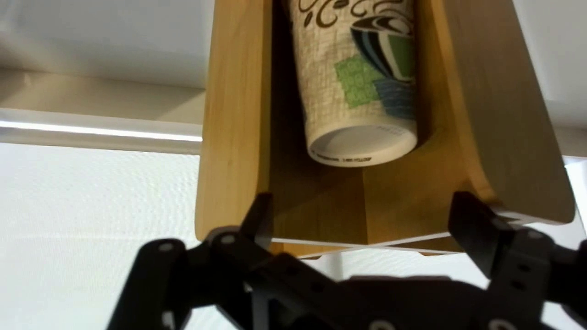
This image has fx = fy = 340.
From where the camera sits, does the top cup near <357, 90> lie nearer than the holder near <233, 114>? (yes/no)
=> Yes
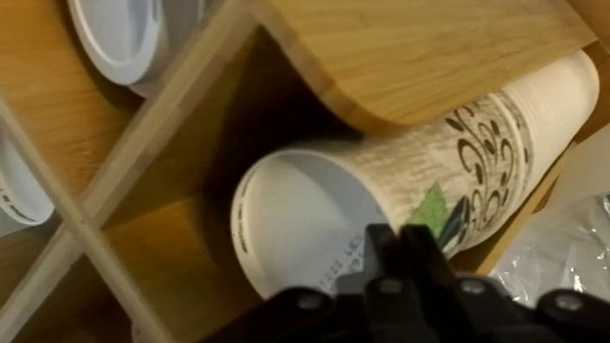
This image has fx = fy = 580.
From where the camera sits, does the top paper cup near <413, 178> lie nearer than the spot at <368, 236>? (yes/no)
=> No
